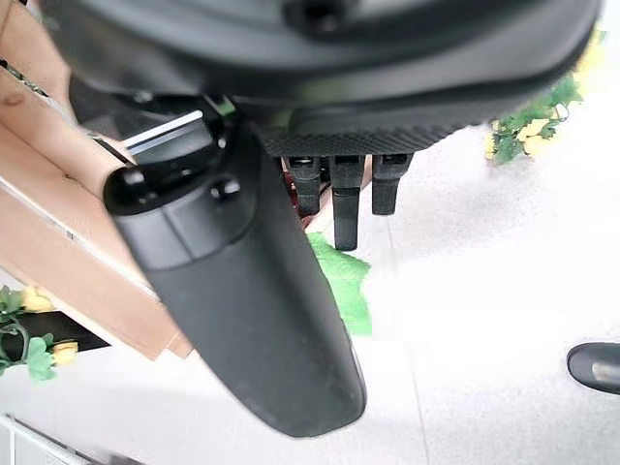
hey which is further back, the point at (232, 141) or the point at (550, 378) the point at (550, 378)
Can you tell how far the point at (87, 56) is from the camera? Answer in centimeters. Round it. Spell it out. four centimetres
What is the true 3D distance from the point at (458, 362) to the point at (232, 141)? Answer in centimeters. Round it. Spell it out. fifty-five centimetres
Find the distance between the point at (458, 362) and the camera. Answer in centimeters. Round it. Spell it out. forty-eight centimetres
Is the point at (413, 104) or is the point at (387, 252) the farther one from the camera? the point at (387, 252)
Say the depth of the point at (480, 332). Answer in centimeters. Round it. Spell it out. forty-seven centimetres
